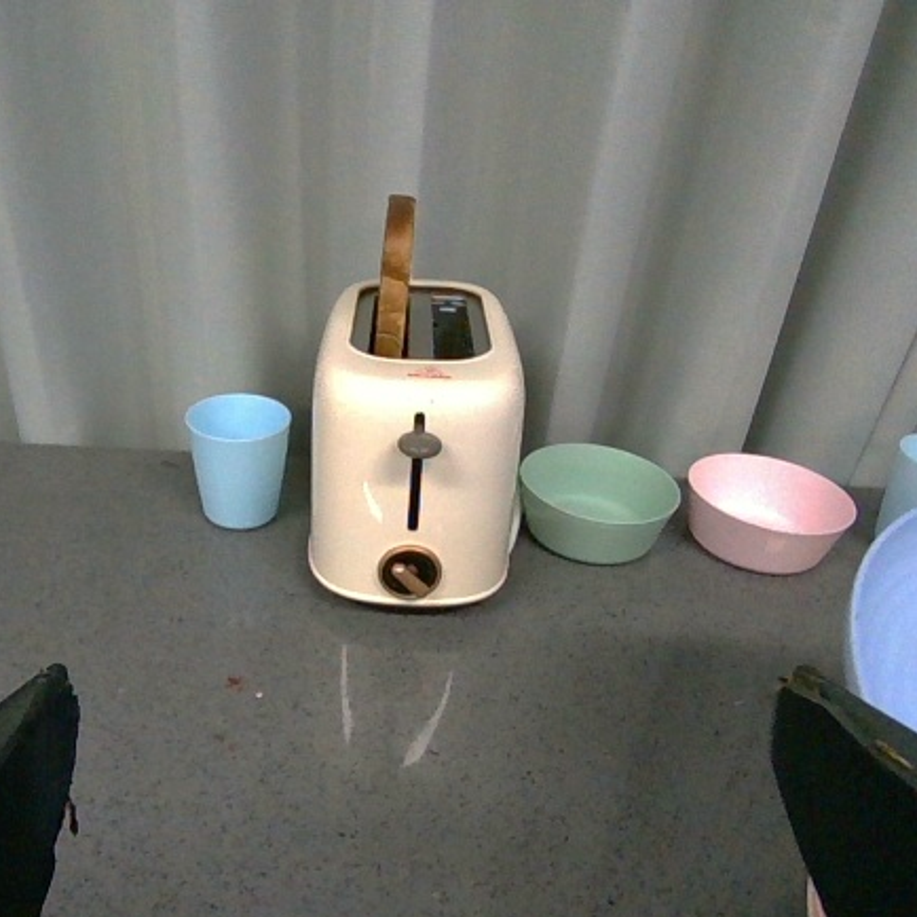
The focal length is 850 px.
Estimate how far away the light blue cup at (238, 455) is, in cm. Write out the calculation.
Actual size: about 10.8 cm
Edge pixels: (238, 394), (238, 529)
Size in pixels = 529 - 394 = 135 px
Distance = focal length * actual size / size in pixels = 850 * 10.8 / 135 = 68.0 cm
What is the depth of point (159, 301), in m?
0.70
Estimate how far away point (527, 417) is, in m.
0.72
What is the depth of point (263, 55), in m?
0.59
